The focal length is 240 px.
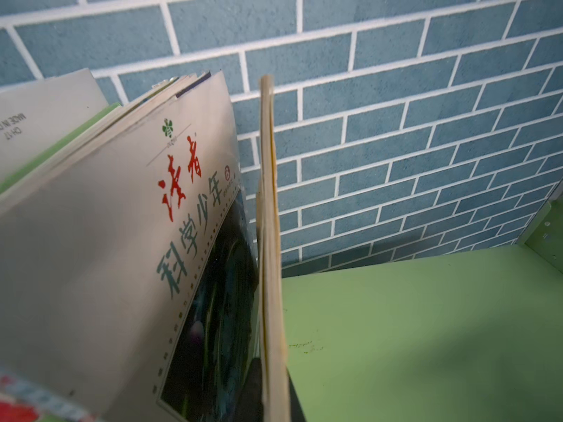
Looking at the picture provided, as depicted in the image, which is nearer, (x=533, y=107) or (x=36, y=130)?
(x=36, y=130)

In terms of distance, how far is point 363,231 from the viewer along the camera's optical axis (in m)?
0.47

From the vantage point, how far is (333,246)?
0.47 m

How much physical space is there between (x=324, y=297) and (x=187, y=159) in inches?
10.23

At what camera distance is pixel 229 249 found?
0.19 metres

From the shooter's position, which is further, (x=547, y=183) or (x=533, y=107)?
(x=547, y=183)

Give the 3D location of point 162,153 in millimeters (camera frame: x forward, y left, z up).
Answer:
(114, 59, 26)

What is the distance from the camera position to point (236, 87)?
0.27 meters

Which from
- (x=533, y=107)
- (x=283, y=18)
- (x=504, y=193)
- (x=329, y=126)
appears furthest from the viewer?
(x=504, y=193)

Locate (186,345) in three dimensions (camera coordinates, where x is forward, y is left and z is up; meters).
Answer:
(0.118, 0.051, -0.067)

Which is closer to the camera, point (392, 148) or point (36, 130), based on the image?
point (36, 130)

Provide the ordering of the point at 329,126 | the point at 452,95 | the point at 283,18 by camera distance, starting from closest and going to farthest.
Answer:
the point at 283,18 < the point at 329,126 < the point at 452,95

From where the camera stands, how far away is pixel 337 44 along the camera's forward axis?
28.1 centimetres

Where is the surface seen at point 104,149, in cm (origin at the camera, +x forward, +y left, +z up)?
(8.5, 6.6, 2.1)

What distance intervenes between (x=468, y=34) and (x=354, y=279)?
32.3 cm

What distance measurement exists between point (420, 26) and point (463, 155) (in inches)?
9.48

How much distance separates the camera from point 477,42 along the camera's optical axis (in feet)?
1.10

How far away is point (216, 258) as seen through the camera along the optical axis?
0.16 meters

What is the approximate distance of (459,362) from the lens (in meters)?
0.25

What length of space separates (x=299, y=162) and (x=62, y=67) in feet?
0.88

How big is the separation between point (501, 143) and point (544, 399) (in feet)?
1.28

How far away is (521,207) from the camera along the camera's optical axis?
61.2cm

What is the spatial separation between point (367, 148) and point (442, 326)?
239 millimetres
